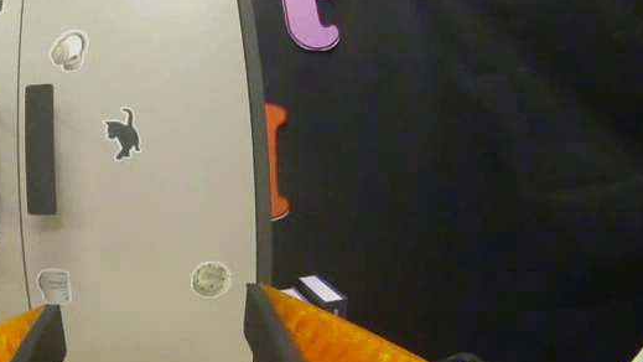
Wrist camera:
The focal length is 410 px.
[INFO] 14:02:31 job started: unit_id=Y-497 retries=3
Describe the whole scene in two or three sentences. A light-coloured door with a dark handle and several stickers fills the left side, next to a dark black surface. A pink curved shape and an orange shape lie along its edge, with a dark blue and white object lower down. Orange and black gripper fingers reach in from the bottom.
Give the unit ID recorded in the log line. The unit ID is Y-497.
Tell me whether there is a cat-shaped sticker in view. Yes, there is.
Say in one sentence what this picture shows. A pale cabinet-like object with stickers on its front stands against a black surface, with a few colourful items beside it.
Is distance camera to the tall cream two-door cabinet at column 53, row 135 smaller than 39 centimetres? yes
